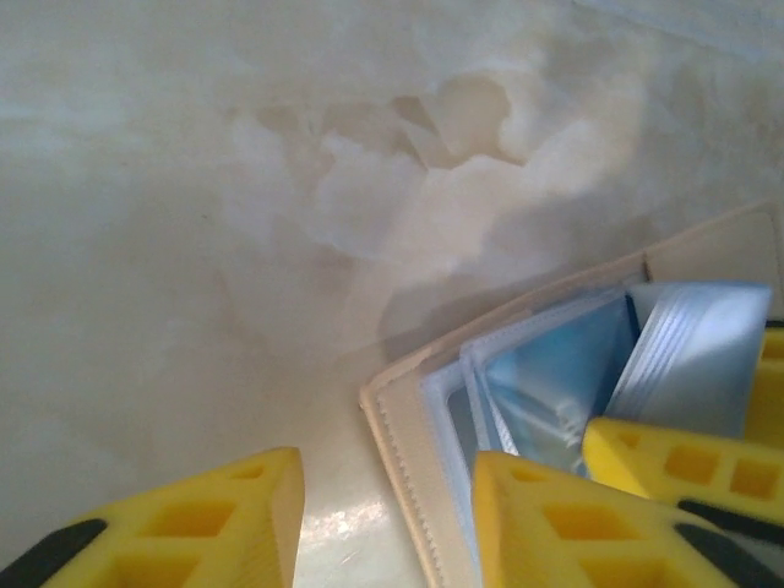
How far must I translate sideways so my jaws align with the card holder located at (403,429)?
With respect to the gripper tips, the lateral displacement of the card holder located at (403,429) is 4 mm to the right.
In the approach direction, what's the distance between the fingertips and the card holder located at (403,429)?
Measured along the approach axis, the fingertips are short of the card holder located at (403,429) by 31 mm.
